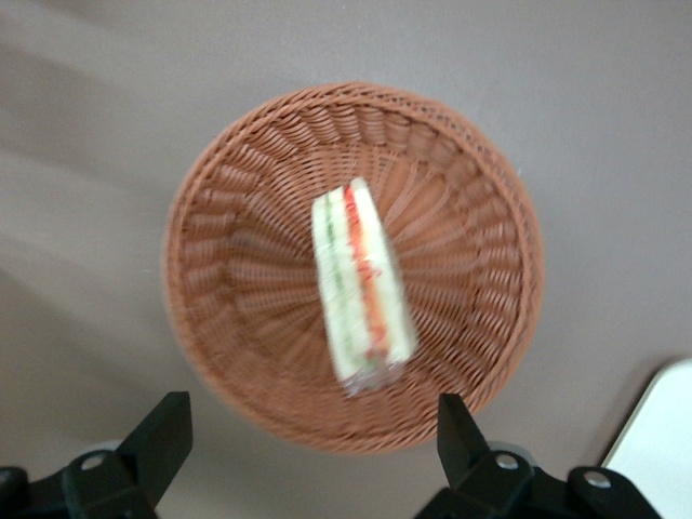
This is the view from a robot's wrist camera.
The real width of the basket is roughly 0.287 meters.
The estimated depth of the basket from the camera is 0.339 meters.
